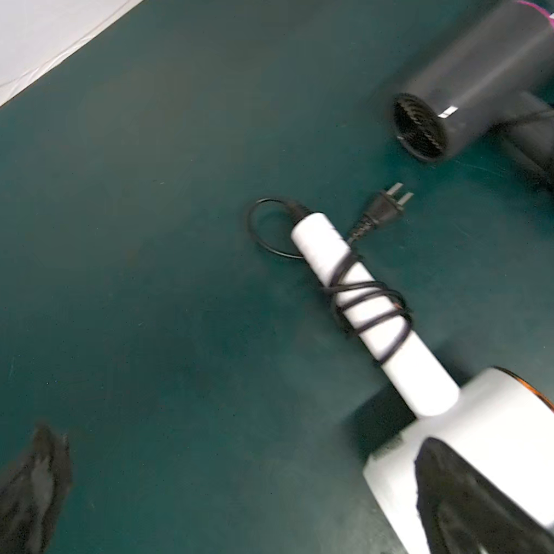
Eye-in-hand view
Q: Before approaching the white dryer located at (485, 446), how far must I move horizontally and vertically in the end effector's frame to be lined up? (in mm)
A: right: 149mm, down: 110mm
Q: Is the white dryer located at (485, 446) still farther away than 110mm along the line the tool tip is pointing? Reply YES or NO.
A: NO
